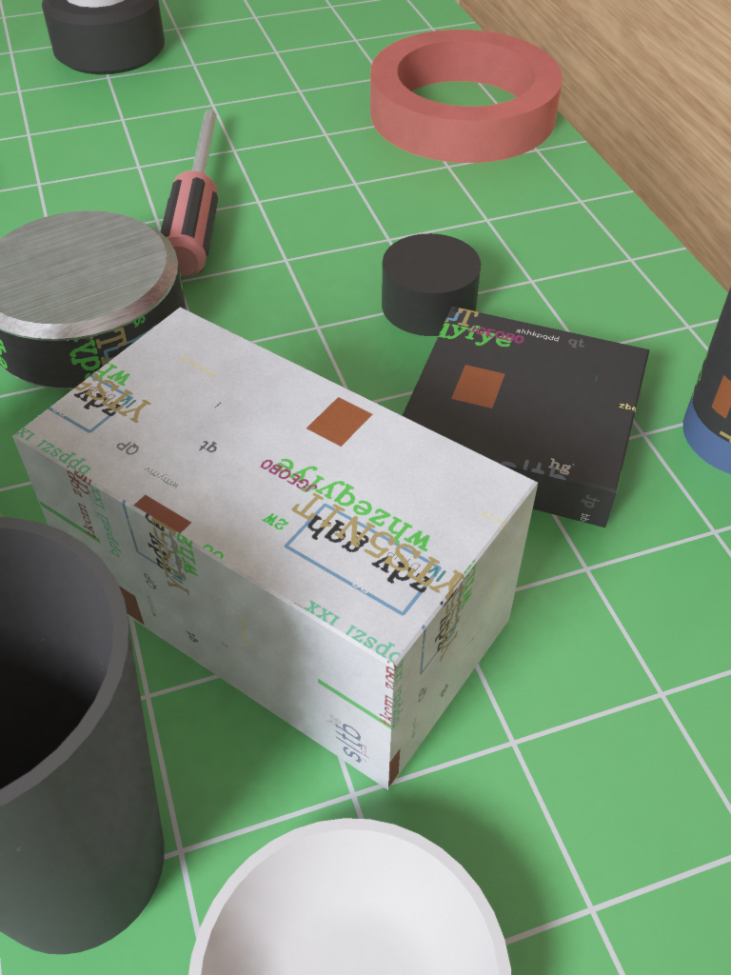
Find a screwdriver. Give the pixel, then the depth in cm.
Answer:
[192, 207], 44.4 cm

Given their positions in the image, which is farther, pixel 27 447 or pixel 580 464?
pixel 580 464

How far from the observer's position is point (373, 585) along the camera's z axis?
247 mm

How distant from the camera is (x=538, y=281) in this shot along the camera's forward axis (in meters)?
0.45

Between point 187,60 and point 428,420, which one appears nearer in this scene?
point 428,420

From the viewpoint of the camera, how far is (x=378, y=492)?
0.875 feet

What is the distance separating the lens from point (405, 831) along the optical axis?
10.06 inches

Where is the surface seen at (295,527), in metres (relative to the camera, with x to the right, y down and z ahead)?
(-0.019, 0.011, 0.259)

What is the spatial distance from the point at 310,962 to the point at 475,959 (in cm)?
4.3

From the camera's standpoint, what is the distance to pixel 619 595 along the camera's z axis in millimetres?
332

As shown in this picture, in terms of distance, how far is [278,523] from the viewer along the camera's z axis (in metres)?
0.26

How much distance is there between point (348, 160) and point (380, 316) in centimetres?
13.1

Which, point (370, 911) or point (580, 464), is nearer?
point (370, 911)

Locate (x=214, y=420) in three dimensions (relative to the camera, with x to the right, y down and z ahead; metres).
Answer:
(-0.045, -0.020, 0.285)

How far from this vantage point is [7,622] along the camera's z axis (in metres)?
0.23

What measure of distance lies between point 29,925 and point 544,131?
1.490 ft

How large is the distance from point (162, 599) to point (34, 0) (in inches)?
20.73

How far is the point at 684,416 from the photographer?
38.4cm
